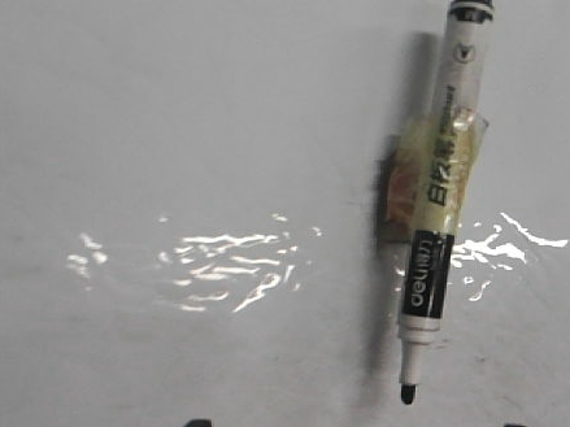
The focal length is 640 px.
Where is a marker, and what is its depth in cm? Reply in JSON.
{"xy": [456, 126], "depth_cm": 21.2}
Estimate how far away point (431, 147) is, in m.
0.212
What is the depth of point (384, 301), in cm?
22.9
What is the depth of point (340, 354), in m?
0.221
